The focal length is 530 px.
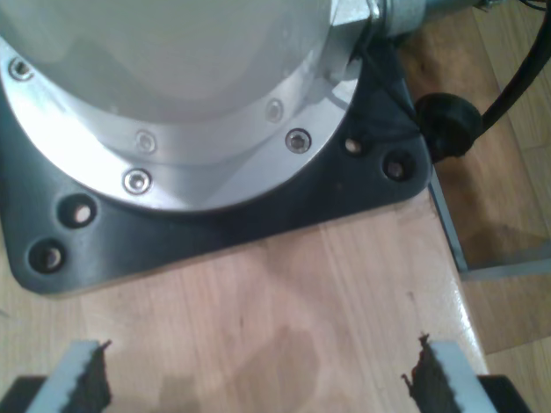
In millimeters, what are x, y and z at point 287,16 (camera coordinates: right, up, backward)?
(2, 29, -84)

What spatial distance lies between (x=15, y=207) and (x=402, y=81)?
14.2cm

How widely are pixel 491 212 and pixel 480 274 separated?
317mm

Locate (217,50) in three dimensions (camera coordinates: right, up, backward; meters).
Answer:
(-0.009, 0.024, -0.083)

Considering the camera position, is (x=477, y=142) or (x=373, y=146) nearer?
(x=373, y=146)

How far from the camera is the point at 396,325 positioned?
0.612 ft

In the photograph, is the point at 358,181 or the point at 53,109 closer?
the point at 53,109

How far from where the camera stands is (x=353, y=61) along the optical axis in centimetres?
15.4

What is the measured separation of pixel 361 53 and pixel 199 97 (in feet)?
0.218

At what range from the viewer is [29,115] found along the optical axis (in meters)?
0.172

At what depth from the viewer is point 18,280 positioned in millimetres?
178

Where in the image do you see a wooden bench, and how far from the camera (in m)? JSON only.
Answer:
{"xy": [301, 293], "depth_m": 0.187}

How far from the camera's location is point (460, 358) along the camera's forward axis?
0.113 m

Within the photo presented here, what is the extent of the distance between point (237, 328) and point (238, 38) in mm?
122

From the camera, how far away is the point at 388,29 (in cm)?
14.7

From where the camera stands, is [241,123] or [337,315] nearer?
[241,123]

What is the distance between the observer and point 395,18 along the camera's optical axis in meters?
0.151

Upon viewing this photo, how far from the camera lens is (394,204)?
19.3cm
